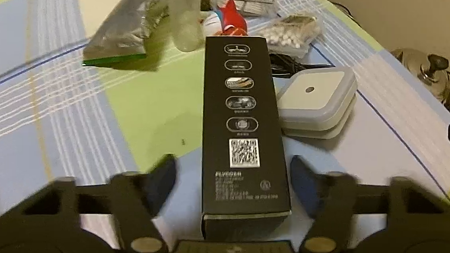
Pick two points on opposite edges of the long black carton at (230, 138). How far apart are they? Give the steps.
True span ≈ 4.2 cm
Edge pixels: (202, 138), (281, 138)
Apparent span = 281 - 202 = 79 px
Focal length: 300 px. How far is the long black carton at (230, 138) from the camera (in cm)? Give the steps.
Depth = focal length * true span / apparent span = 300 * 4.2 / 79 = 15.9 cm
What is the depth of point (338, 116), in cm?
20.6
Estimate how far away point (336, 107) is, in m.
0.205
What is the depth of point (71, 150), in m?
0.223
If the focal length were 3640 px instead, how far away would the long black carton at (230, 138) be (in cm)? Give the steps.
Depth = focal length * true span / apparent span = 3640 * 4.2 / 79 = 193.5 cm
